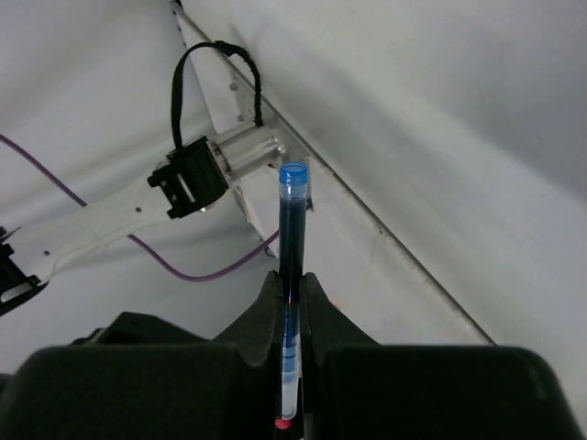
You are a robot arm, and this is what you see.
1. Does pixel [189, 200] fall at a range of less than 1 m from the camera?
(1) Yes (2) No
(1)
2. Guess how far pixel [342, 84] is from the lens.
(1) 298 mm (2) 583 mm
(1)
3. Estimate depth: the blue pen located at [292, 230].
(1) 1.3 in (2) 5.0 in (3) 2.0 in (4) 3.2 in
(2)
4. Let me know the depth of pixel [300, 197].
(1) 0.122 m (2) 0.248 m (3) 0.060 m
(1)
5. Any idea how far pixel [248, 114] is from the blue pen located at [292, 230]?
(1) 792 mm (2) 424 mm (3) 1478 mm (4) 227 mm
(2)
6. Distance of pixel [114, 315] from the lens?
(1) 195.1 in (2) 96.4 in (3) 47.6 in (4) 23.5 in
(3)
